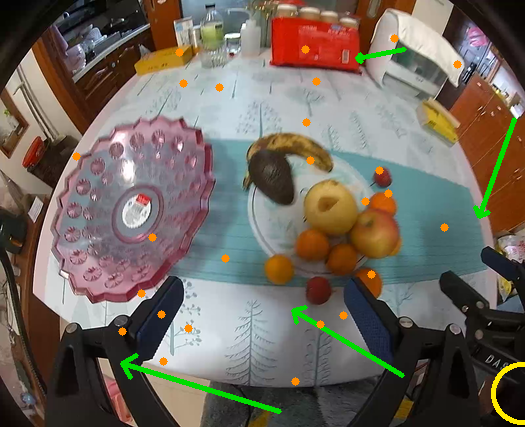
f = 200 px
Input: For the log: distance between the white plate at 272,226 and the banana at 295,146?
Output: Looks like 0.131 m.
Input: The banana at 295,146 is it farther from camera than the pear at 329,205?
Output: Yes
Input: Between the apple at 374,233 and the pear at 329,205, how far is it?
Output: Close to 0.065 m.
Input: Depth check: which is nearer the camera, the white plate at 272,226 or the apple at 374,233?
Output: Should be the apple.
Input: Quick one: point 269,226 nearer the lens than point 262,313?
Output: No
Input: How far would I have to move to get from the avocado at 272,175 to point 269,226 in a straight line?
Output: Close to 0.068 m.
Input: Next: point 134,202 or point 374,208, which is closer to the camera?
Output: Point 374,208 is closest.
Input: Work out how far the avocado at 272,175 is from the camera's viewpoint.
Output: Looks like 0.246 m.
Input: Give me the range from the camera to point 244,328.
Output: It's roughly 0.219 m from the lens.
